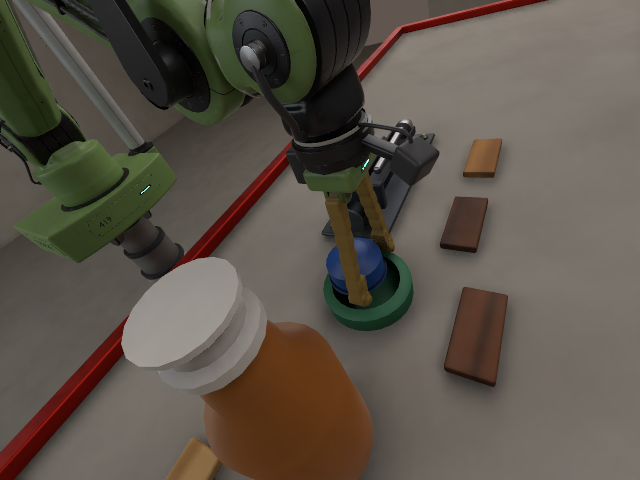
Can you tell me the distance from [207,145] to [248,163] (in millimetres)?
980

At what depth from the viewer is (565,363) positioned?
0.913ft

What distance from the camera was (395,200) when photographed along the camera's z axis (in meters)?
0.494

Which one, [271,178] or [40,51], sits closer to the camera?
[271,178]

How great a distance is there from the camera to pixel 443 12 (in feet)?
8.252

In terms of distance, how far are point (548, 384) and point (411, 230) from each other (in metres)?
0.240

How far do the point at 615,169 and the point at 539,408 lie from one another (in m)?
0.356

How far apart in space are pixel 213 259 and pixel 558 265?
37.4cm

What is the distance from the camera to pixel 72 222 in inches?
30.33

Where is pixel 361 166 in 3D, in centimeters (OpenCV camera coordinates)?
(3.5, -6.2, 25.9)

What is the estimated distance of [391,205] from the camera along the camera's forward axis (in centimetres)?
48.8

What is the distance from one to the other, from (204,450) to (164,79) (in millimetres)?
342

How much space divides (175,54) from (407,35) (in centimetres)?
123.2

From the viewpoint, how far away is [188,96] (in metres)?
0.260

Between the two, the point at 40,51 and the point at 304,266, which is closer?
the point at 304,266

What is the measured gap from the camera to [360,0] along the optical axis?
7.60 inches

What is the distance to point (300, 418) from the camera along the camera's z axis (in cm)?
17.8

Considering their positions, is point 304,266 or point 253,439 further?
point 304,266

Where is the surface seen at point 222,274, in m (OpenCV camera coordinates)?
(-0.048, 0.017, 0.151)

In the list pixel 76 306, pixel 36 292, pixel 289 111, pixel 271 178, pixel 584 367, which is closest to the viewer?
pixel 289 111

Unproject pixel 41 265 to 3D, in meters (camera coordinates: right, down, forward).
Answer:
(-2.327, 0.213, 2.558)

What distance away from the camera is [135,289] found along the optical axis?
190.6 cm

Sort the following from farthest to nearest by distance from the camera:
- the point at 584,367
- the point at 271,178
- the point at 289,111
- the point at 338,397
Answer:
the point at 271,178, the point at 584,367, the point at 289,111, the point at 338,397
